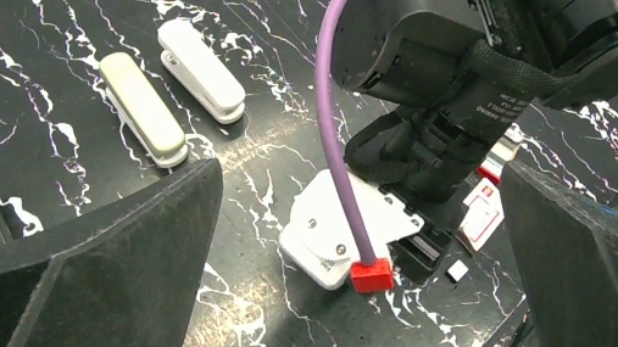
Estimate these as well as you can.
* **the beige stapler near column 142, row 108 camera depth:** 39.8 centimetres
* **the white stapler near column 202, row 71 camera depth:** 43.3 centimetres
* **the silvery strip near column 424, row 248 camera depth:** 28.5 centimetres
* **est. length of the white stapler near column 202, row 71:** 11.0 centimetres
